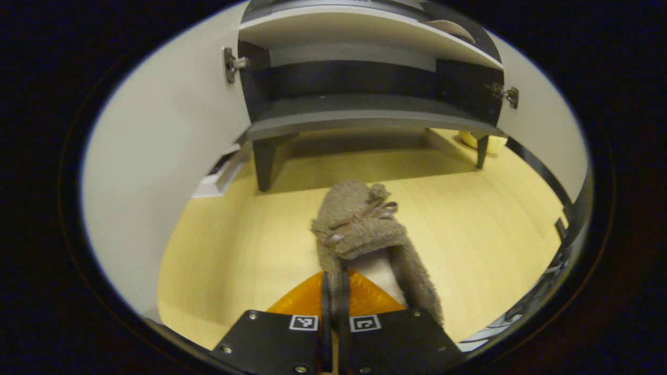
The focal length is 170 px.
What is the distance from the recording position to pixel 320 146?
367 mm

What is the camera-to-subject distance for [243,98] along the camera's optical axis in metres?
0.158

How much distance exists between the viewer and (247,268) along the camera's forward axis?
153mm

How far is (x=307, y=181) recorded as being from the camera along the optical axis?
0.896 feet

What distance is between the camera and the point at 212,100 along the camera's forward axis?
103 millimetres

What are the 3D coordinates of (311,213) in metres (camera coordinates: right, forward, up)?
(-0.030, 0.221, -0.039)

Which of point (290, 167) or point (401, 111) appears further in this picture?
point (290, 167)

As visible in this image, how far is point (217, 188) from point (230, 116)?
0.175 metres

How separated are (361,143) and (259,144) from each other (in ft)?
0.765

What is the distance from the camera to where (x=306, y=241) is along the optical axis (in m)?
0.189

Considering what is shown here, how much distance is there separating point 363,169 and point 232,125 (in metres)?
0.225

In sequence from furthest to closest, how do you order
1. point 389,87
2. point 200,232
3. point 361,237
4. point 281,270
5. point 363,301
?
point 389,87, point 200,232, point 281,270, point 361,237, point 363,301

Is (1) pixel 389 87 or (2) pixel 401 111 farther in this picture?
(1) pixel 389 87

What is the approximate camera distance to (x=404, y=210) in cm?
22.5

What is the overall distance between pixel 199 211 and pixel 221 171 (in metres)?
0.095

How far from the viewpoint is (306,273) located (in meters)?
0.156

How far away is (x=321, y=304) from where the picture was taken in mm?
78

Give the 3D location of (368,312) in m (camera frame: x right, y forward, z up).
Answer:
(0.019, 0.066, -0.075)

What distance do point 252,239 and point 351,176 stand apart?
0.189 meters

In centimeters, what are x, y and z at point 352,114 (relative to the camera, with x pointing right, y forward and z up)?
(2.4, 19.9, 10.6)

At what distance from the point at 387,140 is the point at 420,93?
0.754ft

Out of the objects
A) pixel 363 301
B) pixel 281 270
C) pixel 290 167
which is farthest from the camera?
pixel 290 167

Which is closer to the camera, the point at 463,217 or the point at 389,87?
the point at 463,217
